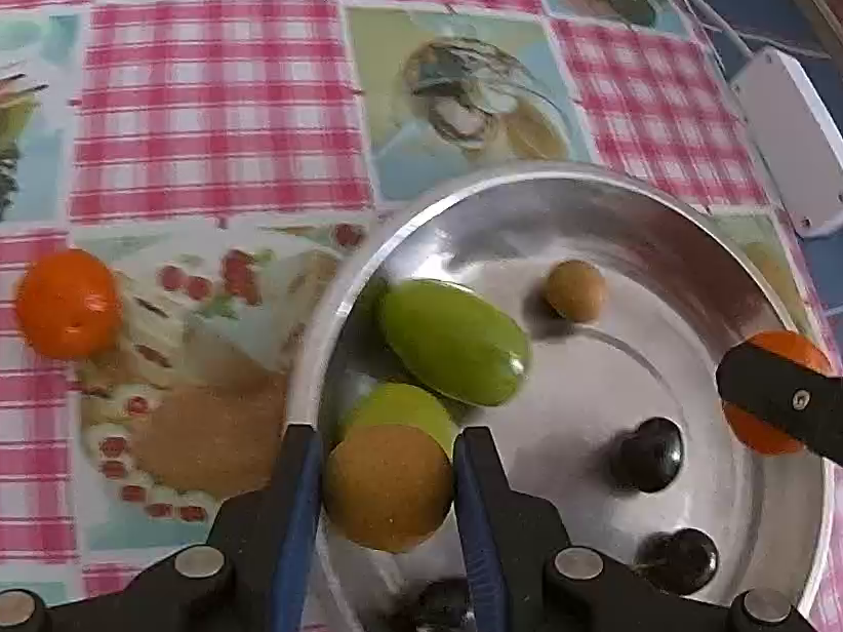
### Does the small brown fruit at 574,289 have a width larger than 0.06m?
no

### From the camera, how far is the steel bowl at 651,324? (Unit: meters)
Its depth is about 0.258m.

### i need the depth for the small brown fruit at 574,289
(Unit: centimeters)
It's 23.4cm away.

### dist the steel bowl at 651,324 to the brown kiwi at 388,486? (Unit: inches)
Around 7.5in.

